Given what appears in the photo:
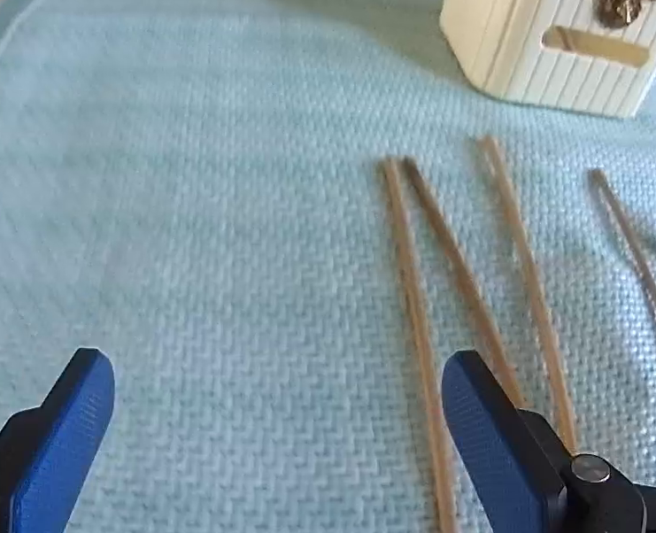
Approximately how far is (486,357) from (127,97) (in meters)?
0.252

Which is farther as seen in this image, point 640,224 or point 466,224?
point 640,224

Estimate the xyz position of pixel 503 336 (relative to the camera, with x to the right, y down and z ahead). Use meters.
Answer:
(0.082, 0.033, 0.246)

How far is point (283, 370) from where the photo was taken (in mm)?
219

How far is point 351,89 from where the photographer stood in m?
0.347

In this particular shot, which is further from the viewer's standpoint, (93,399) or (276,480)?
(276,480)

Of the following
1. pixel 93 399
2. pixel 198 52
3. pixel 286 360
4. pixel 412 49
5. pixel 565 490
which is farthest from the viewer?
pixel 412 49

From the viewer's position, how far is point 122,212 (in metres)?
0.255

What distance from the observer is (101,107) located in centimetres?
30.1

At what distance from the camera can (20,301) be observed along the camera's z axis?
21.5 centimetres

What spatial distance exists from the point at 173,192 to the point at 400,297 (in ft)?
0.408

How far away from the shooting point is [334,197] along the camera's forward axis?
283 millimetres

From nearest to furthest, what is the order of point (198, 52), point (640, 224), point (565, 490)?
point (565, 490), point (640, 224), point (198, 52)

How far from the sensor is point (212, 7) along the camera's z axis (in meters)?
0.390

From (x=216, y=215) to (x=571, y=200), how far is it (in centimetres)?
21.0

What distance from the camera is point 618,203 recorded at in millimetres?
310

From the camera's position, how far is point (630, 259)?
0.289m

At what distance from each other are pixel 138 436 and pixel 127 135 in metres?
0.175

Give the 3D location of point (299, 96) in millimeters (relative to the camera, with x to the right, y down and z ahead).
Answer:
(-17, -107, 334)

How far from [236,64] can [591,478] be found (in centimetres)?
33.6

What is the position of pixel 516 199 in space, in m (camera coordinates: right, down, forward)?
(0.110, -0.037, 0.303)

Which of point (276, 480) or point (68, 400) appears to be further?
point (276, 480)

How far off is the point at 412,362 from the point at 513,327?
0.056 m
